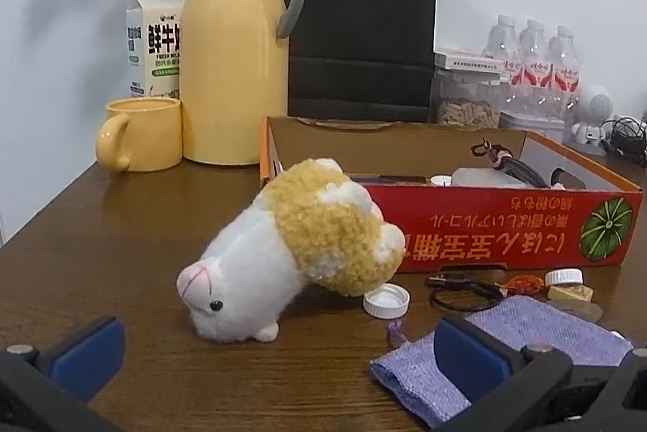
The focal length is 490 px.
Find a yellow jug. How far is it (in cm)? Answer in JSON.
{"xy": [237, 24], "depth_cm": 53.9}
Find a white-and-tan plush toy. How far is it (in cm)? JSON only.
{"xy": [314, 224], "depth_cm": 24.3}
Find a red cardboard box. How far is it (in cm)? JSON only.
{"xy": [512, 227], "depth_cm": 33.7}
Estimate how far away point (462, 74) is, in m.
0.666
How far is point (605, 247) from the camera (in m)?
0.350
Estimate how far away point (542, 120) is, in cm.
70.4
